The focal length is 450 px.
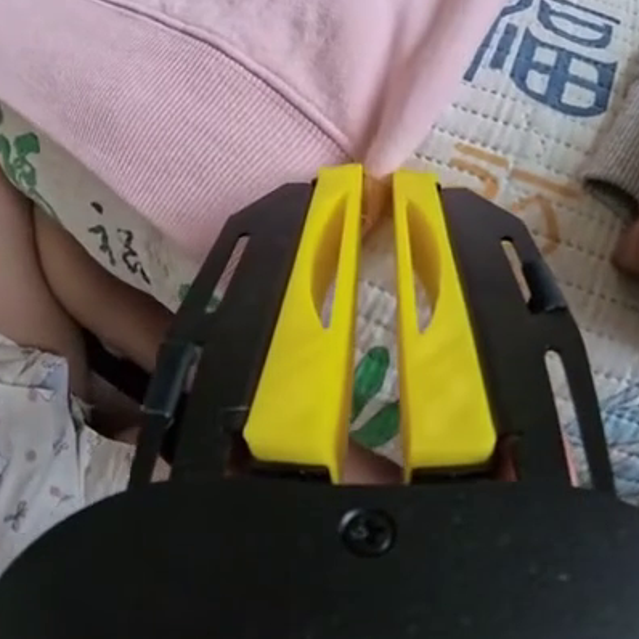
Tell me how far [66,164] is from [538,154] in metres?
0.423

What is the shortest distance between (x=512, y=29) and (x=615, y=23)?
103 millimetres

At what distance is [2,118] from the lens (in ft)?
1.451

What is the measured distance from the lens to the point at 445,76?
272mm

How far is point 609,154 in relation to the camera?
235 mm

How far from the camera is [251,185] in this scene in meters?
0.286

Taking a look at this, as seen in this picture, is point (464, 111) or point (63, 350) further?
point (63, 350)

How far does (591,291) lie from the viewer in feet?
0.798

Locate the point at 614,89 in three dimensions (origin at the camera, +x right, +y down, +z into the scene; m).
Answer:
(0.222, -0.160, 0.262)

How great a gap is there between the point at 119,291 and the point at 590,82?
0.823 m

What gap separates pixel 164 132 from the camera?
281 millimetres

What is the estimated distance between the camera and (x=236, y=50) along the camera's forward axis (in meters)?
0.270

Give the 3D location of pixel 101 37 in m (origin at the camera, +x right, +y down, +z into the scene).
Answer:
(-0.180, -0.208, 0.289)

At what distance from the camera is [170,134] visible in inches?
11.05

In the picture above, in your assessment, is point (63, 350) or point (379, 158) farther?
point (63, 350)

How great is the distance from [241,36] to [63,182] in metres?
0.268

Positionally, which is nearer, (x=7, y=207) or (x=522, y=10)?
(x=522, y=10)

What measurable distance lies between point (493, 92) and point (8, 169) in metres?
0.599

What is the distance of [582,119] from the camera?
0.259 metres

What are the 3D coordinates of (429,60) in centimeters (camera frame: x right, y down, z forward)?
(7.6, -17.7, 27.2)

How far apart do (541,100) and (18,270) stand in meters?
0.929
